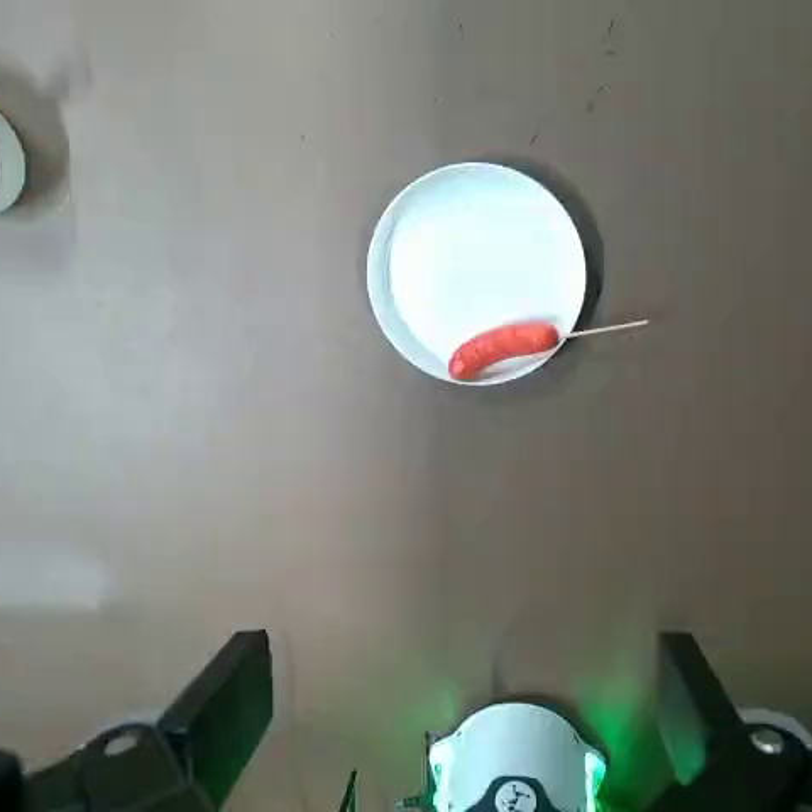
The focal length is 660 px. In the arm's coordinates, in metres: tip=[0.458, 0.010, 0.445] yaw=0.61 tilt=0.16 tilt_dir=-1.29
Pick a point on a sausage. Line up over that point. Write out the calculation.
Sausage: at (503, 349)
Where the gripper would land: (521, 345)
Offset right in the picture ≈ -0.015 m
Offset up in the picture ≈ -0.002 m
Picture right, in the arm's axes = (cos(yaw), sin(yaw)) = (cos(0.61), sin(0.61)) = (0.820, 0.573)
Picture up, in the arm's axes = (-sin(yaw), cos(yaw)) = (-0.573, 0.820)
Move = offset right × picture right + offset up × picture up = -0.015 × (0.820, 0.573) + (-0.002) × (-0.573, 0.820) = (-0.011, -0.010) m
Goal = tip + move = (0.458, 0.010) + (-0.011, -0.010) = (0.447, 0.000) m
Length of the move = √((-0.011)² + (-0.010)²) = 0.015 m
Lined up before the move (within 0.02 m)? 0.015 < 0.02, so yes
